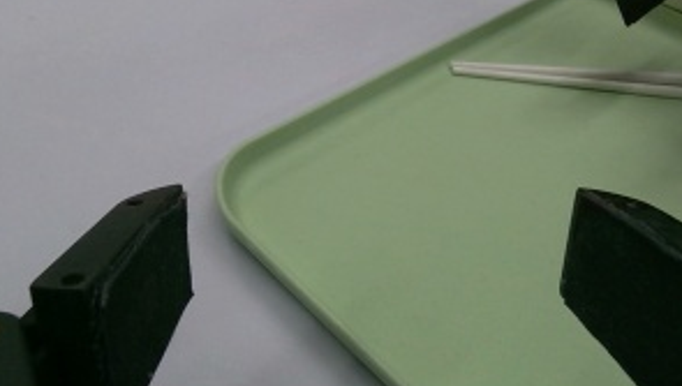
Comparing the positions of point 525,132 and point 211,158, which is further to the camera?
point 525,132

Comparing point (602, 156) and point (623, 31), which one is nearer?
point (602, 156)

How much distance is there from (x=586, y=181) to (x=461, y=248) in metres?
0.09

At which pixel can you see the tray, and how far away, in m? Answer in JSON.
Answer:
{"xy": [482, 218], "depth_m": 0.227}

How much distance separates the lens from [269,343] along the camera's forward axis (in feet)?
0.57

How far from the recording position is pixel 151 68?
275mm

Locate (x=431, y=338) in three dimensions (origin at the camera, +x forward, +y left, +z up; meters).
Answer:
(0.182, -0.033, -0.053)

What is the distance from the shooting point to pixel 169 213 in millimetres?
90

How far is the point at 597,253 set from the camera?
88 millimetres

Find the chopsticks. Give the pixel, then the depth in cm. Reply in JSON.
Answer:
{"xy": [634, 79], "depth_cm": 32.5}

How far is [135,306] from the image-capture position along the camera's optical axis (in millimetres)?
75

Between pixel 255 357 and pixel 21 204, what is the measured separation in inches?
4.66

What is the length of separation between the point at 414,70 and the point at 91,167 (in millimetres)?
179

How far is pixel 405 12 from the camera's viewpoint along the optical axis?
0.35 meters

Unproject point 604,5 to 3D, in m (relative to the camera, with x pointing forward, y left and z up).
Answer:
(0.399, -0.205, 0.145)

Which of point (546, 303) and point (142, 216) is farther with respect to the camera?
point (546, 303)

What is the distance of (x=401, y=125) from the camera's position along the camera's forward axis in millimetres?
262

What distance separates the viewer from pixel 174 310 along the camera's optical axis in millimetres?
91

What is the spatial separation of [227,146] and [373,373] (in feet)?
0.42
